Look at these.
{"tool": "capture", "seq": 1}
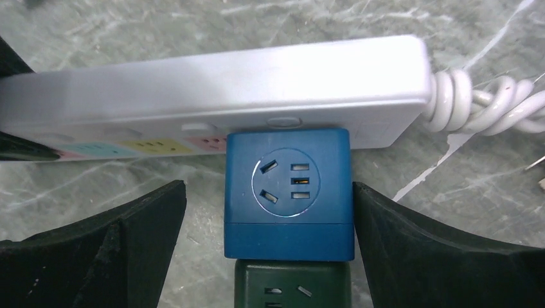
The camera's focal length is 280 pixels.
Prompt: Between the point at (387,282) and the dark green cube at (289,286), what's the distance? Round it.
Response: 4 centimetres

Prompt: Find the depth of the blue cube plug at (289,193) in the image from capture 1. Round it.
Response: 12 centimetres

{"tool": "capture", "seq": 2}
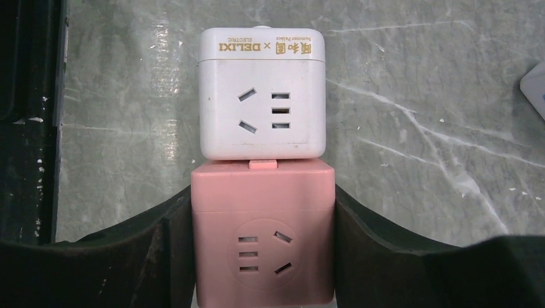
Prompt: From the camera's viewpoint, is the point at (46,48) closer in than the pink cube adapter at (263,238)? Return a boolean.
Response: false

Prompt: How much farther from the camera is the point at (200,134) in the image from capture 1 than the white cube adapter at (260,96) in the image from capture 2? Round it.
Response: 2 centimetres

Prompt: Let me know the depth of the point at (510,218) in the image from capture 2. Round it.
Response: 19 centimetres

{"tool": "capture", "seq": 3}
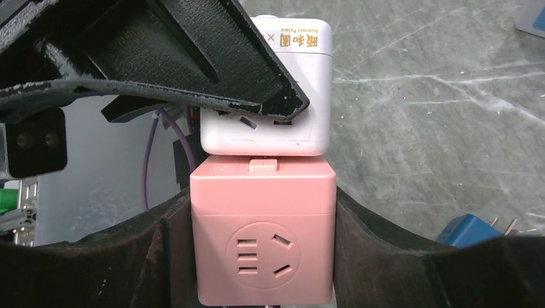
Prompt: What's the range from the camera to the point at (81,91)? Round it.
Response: 10 centimetres

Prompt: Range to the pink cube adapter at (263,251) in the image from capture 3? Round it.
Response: 11 centimetres

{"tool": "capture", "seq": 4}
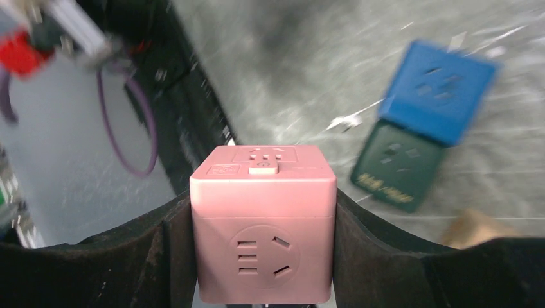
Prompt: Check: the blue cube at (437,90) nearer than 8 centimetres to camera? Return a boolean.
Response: false

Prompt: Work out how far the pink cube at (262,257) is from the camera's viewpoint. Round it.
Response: 11 centimetres

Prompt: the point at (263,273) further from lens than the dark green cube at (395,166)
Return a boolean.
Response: false

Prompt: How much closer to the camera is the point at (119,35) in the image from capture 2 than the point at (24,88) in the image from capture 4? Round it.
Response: 34 centimetres

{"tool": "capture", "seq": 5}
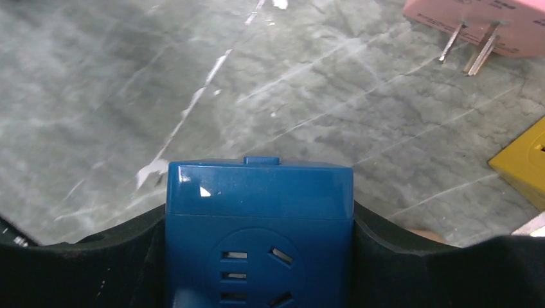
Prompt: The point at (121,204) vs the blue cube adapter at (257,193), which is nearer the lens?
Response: the blue cube adapter at (257,193)

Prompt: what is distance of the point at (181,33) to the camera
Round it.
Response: 16 centimetres

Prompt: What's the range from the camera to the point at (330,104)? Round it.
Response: 16 centimetres

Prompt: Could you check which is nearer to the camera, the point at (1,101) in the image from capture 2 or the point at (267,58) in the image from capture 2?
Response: the point at (267,58) in the image from capture 2

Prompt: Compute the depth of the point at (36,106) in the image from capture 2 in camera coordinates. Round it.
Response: 17 centimetres

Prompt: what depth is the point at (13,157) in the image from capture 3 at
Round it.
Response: 15 centimetres

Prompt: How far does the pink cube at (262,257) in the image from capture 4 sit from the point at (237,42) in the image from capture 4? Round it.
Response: 27 centimetres

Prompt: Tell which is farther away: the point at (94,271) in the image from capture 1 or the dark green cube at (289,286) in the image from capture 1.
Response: the dark green cube at (289,286) in the image from capture 1

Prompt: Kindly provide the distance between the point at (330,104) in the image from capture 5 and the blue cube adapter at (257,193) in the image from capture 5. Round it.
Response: 9 centimetres

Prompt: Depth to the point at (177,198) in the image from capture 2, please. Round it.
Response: 12 centimetres

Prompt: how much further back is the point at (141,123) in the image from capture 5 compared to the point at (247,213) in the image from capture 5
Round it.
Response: 9 centimetres

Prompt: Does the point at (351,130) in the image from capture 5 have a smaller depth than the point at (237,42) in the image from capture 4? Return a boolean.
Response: true

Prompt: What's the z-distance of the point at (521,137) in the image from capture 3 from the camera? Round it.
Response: 25 centimetres

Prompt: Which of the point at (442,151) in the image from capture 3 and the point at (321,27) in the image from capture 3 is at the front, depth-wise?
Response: the point at (321,27) in the image from capture 3

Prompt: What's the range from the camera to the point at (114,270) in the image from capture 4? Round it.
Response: 6 centimetres

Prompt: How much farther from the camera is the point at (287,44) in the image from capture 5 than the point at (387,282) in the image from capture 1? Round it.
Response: 6 centimetres

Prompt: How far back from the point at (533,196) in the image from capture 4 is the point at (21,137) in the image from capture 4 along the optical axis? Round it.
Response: 31 centimetres

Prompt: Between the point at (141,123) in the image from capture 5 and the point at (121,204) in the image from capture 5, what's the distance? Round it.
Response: 7 centimetres

